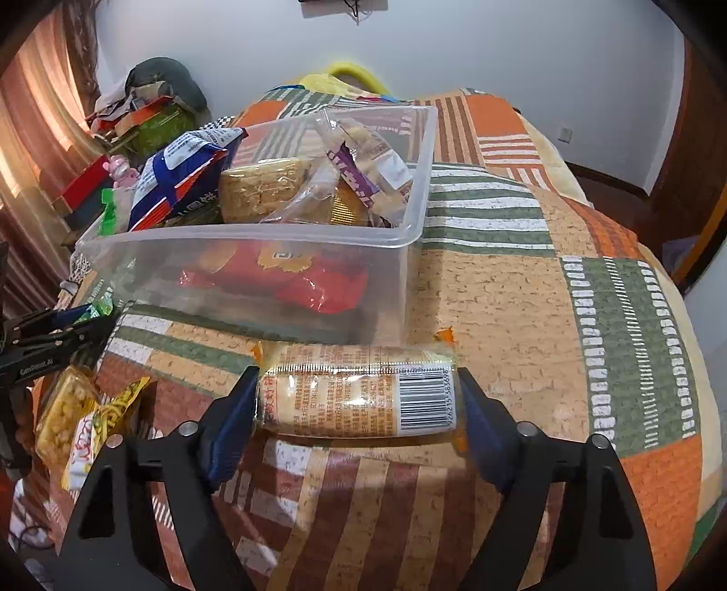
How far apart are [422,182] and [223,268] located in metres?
0.083

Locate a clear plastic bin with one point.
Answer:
[254,268]

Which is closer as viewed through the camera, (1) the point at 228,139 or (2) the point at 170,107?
(1) the point at 228,139

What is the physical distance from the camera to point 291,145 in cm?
20.3

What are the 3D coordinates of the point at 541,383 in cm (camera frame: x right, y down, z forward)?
(8.6, 3.8, 10.6)

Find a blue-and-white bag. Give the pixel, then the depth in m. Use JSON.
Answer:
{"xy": [181, 172], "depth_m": 0.131}

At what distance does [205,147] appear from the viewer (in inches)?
4.95

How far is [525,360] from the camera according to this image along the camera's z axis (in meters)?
0.115

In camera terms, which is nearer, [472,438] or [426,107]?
[472,438]

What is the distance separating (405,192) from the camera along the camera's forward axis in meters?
0.107

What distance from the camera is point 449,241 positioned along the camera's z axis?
0.168 meters

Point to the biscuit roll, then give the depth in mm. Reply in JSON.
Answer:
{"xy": [359, 400], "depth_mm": 95}

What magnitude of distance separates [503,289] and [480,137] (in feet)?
1.347

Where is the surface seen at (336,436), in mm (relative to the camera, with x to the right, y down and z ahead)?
(-7, 50, 96)

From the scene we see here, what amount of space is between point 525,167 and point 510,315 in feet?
1.140

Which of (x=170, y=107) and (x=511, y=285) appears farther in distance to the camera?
(x=170, y=107)

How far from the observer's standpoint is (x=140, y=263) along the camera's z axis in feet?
0.414

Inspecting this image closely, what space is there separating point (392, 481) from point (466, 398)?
43 millimetres

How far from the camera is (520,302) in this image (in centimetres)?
13.3

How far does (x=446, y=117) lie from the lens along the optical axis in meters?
0.452
